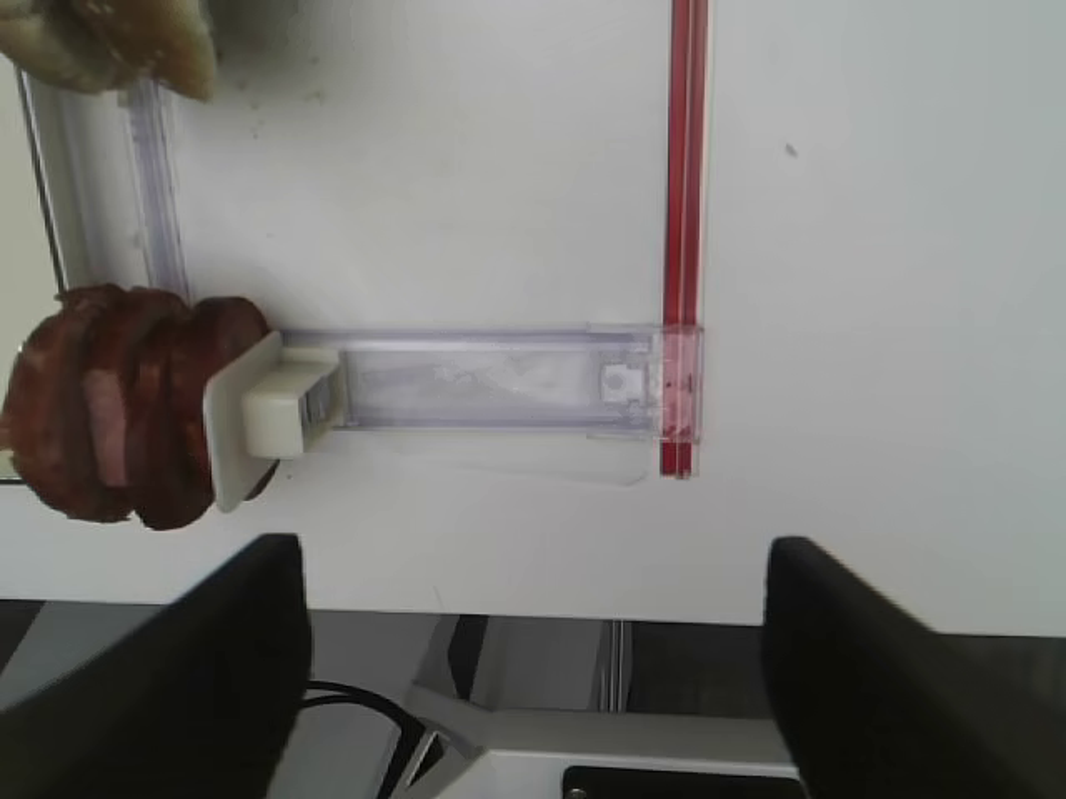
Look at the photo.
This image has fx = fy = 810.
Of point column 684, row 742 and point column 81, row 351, point column 81, row 351 is higher.
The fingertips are 0.148 meters off the tabletop.
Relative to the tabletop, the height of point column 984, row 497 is 0.000 meters.
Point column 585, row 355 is 0.000 meters above the tabletop.
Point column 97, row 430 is 0.060 meters above the tabletop.
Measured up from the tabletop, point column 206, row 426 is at 0.063 meters.
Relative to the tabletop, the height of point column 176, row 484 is 0.058 meters.
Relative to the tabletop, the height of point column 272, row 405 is 0.047 meters.
